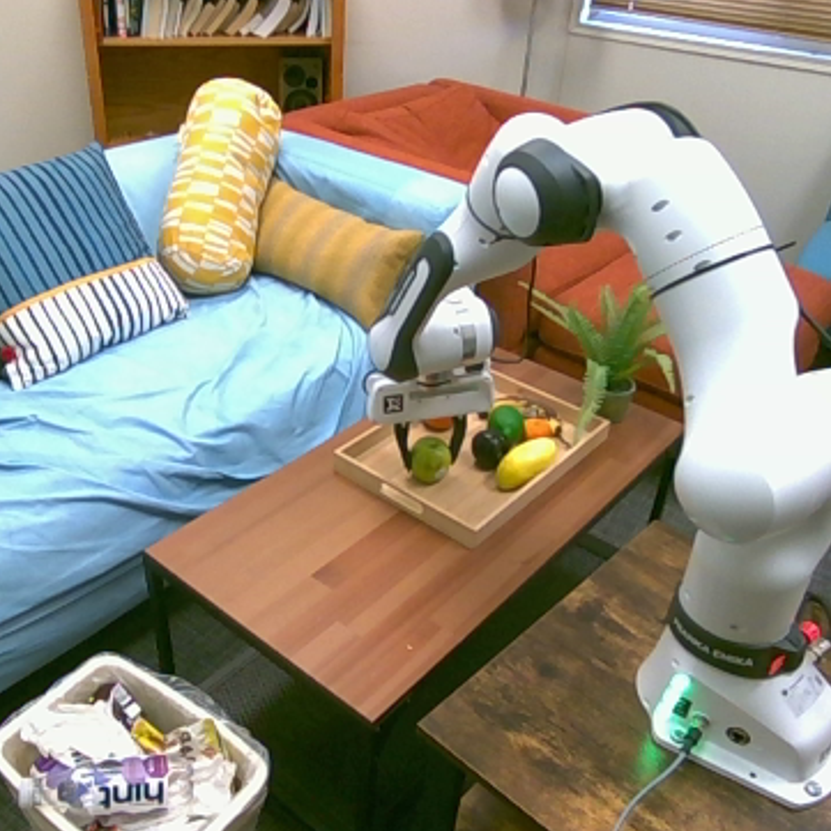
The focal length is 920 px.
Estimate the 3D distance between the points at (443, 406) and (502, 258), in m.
0.386
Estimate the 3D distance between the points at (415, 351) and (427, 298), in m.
0.095
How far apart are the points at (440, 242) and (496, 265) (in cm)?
7.1
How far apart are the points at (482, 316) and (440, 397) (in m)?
0.198
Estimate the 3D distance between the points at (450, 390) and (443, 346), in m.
0.194
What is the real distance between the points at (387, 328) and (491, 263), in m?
0.190
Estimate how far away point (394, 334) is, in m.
1.201
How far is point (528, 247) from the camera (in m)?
1.048
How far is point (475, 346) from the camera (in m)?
1.239
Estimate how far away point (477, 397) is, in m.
1.415
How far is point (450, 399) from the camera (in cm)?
141.0
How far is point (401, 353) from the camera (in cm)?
120.0
